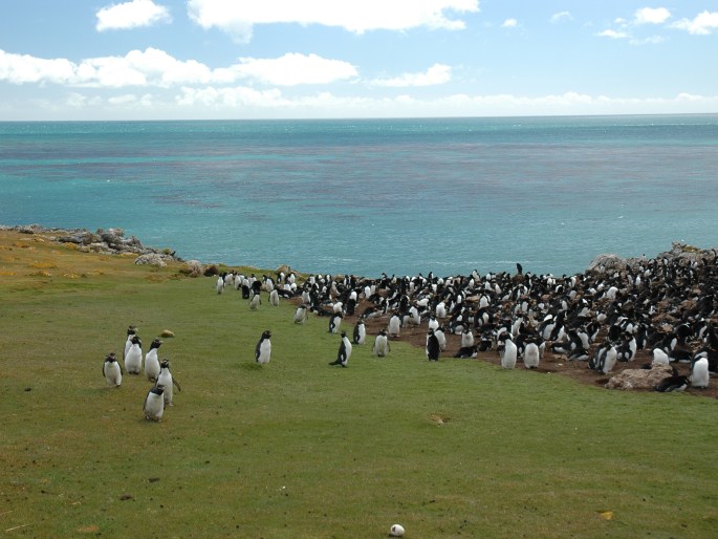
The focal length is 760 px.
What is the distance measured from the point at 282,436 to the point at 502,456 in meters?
4.91

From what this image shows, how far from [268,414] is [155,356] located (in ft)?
13.6

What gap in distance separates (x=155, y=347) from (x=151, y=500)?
8.00 meters

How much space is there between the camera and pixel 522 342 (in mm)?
28422

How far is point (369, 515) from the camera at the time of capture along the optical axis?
13.0 metres

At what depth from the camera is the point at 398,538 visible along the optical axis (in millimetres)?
12078

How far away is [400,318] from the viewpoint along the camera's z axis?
1400 inches

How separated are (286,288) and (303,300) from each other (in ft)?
5.86

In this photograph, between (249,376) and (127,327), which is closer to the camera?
(249,376)

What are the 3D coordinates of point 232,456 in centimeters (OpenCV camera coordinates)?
(-264, 389, 1584)

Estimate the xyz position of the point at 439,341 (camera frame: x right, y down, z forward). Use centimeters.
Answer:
(333, 297, 3145)

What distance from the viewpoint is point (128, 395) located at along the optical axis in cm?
1933

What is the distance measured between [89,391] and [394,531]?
1057 centimetres

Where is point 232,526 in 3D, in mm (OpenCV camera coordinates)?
(-2076, 4213, 12469)

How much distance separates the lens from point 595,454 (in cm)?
1642

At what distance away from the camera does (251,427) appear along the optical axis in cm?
1778

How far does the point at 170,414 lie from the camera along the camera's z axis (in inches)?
720

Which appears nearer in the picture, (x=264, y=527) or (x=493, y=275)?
(x=264, y=527)

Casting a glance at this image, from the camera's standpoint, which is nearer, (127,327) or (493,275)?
(127,327)

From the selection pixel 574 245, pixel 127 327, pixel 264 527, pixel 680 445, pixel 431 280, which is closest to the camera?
pixel 264 527

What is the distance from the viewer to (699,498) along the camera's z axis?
541 inches

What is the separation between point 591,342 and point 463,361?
6.15 m

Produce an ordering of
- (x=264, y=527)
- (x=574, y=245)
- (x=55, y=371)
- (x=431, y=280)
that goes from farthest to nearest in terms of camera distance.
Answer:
(x=574, y=245)
(x=431, y=280)
(x=55, y=371)
(x=264, y=527)
